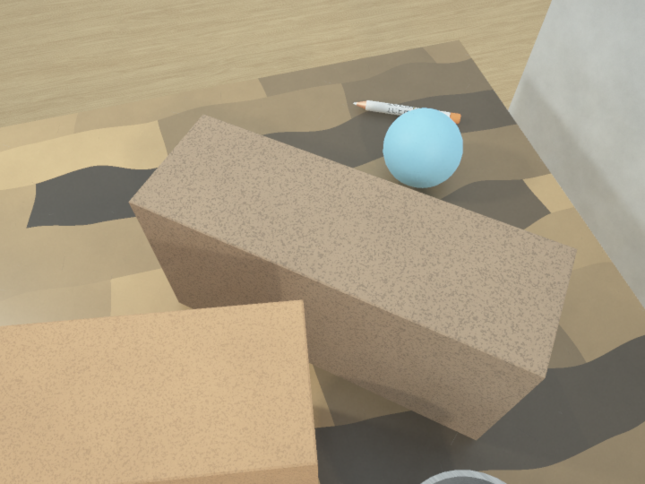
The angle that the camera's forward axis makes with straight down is 33 degrees.
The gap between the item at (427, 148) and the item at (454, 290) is 90 millimetres.
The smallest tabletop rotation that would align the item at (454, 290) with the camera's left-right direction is 25 degrees.
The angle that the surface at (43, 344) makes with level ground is 0 degrees.
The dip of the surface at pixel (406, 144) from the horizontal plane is 49 degrees.
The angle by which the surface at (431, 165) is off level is 67 degrees.
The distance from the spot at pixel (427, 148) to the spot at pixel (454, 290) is 179 millimetres.
